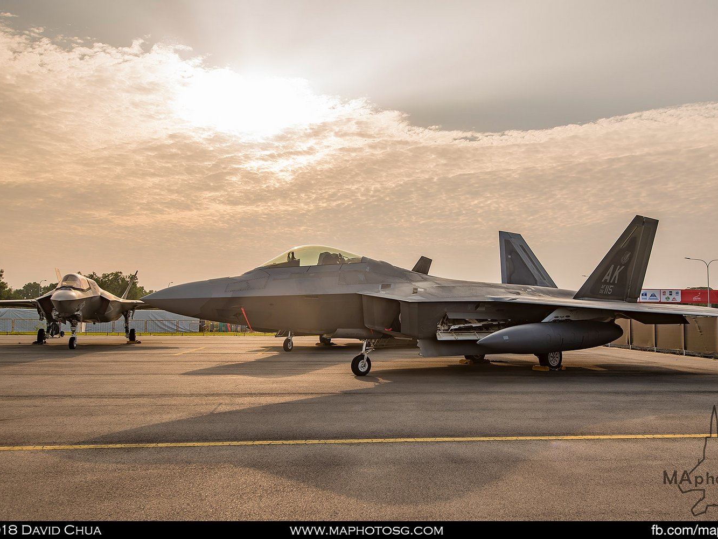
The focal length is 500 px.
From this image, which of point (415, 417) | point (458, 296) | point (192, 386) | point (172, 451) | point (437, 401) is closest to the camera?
point (172, 451)

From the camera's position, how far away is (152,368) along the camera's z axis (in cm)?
1318

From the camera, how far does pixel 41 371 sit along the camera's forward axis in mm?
12408

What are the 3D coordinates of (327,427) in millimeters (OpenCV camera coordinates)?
(-391, 1998, 6264)

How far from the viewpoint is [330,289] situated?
1183 centimetres

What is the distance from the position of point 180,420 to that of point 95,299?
18.1m

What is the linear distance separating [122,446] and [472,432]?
13.0 feet

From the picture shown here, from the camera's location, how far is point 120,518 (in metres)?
3.38

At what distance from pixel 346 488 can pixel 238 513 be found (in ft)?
2.92

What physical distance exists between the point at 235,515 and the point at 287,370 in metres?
9.66

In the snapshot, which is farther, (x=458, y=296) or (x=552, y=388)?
(x=458, y=296)

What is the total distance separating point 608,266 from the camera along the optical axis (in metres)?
15.3

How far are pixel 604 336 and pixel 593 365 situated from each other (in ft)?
10.4

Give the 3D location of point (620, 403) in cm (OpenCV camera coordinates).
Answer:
(432, 221, 812)

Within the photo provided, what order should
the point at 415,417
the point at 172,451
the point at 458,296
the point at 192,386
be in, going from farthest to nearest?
the point at 458,296 > the point at 192,386 > the point at 415,417 > the point at 172,451

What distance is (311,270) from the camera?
1212cm

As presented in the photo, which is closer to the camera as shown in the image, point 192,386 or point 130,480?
point 130,480

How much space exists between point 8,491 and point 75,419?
3031 millimetres

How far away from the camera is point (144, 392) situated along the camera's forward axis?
9.14 m

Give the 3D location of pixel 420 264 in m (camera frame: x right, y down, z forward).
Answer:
(3.17, -0.25, 25.25)

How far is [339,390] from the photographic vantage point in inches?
372

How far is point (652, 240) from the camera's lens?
15696 millimetres
